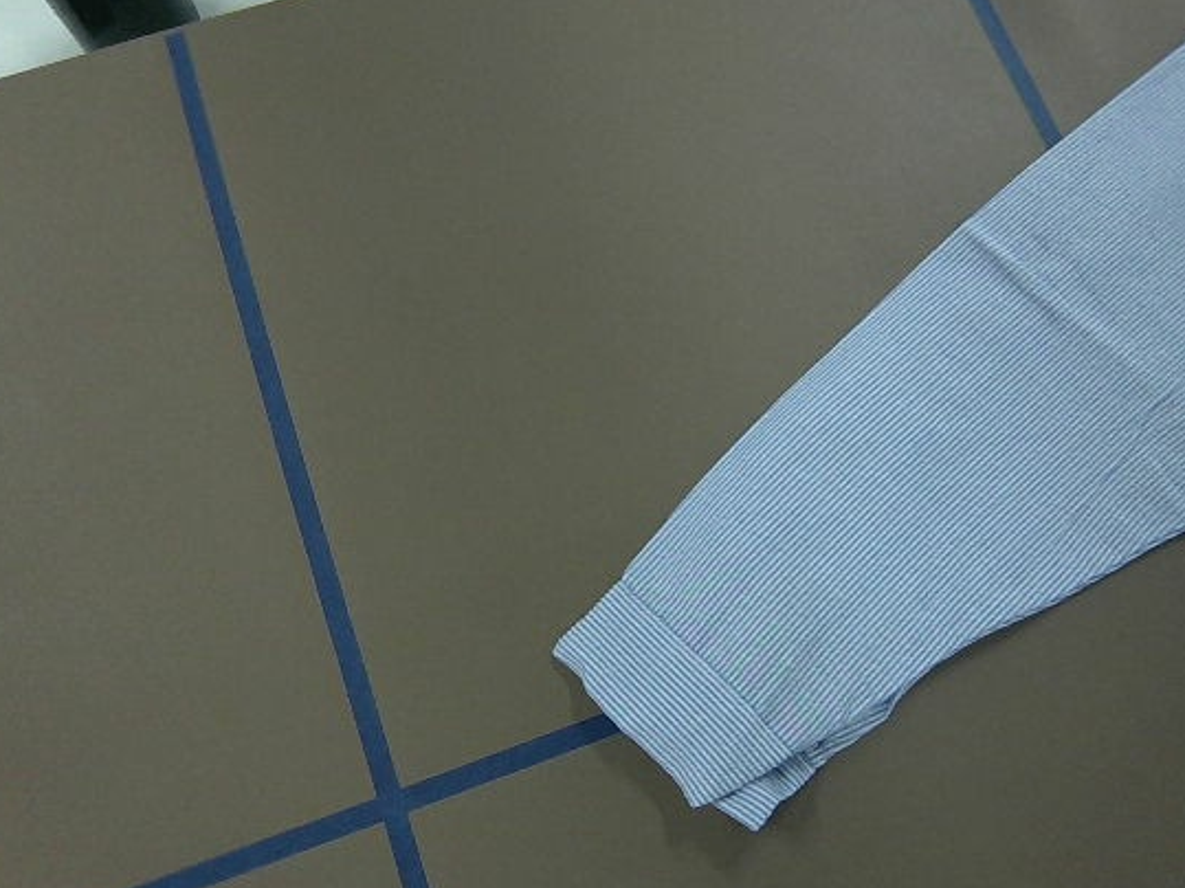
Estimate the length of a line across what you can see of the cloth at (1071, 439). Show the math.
Physical size ≈ 17.1 cm
Opposite edges: (928, 257), (1155, 546)
Size in the image = √((1155 − 928)² + (546 − 257)²) = 367 px
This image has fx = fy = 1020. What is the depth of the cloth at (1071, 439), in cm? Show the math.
Depth = focal length × physical size / size in the image = 1020 × 17.1 / 367 = 47.5 cm
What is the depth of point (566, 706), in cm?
43.8
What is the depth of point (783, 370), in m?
0.480
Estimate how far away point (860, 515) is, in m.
0.461
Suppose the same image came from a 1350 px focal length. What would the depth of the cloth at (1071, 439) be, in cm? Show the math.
Depth = focal length × physical size / size in the image = 1350 × 17.1 / 367 = 62.9 cm
